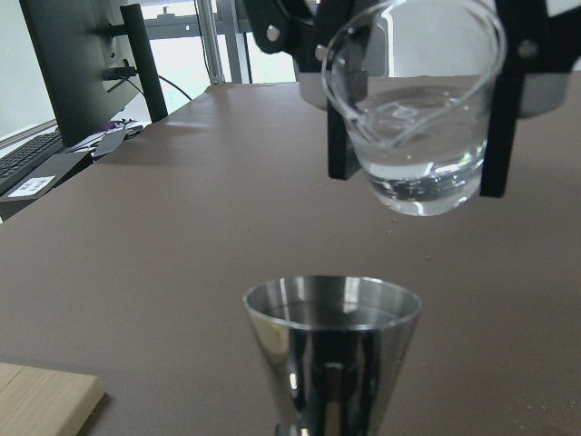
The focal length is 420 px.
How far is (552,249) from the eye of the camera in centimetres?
40.5

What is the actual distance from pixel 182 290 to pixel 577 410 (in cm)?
31.9

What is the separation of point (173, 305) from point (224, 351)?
0.264 feet

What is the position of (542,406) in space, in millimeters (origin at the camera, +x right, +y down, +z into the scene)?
(158, 117, 265)

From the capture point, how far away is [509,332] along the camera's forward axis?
0.32 meters

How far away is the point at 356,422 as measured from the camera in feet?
0.35

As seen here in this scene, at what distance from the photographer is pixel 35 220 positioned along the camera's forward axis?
1.843 feet

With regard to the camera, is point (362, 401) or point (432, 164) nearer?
point (362, 401)

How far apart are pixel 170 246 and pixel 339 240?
189 millimetres

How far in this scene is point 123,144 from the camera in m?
0.81

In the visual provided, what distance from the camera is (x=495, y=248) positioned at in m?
0.41

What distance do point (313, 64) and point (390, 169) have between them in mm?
44

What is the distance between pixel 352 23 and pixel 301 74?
2.8cm

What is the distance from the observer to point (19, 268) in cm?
46.0

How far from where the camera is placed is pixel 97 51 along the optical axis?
0.84 metres

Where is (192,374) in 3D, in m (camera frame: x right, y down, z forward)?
(-0.073, 0.114, 0.312)

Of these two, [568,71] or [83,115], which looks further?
[83,115]

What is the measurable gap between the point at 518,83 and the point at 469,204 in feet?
1.33

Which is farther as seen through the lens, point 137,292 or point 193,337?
point 137,292

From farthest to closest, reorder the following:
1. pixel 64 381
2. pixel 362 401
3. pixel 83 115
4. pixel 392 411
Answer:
pixel 83 115 → pixel 64 381 → pixel 392 411 → pixel 362 401

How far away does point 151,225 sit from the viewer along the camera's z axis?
0.52 metres

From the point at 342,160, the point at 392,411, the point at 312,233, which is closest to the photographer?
the point at 342,160

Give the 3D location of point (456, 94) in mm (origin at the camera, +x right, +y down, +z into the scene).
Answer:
(45, -35, 116)
